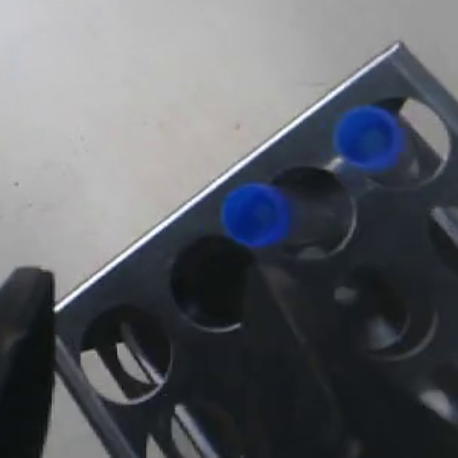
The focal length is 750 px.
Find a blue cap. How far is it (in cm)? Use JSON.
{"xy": [254, 209], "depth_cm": 13.9}
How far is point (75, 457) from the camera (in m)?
0.248
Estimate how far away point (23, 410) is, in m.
0.093
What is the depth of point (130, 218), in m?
0.262
